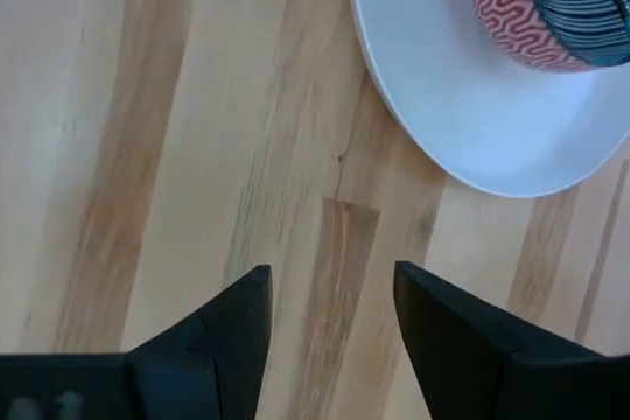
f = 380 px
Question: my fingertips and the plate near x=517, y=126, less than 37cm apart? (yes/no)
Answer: yes

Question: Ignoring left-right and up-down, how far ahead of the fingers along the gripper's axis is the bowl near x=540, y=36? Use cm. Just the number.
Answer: 10.3

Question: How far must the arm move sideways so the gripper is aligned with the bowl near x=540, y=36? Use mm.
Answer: 108 to the right

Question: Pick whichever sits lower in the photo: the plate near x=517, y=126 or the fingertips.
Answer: the fingertips

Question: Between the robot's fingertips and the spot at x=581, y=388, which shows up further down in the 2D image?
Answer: the spot at x=581, y=388

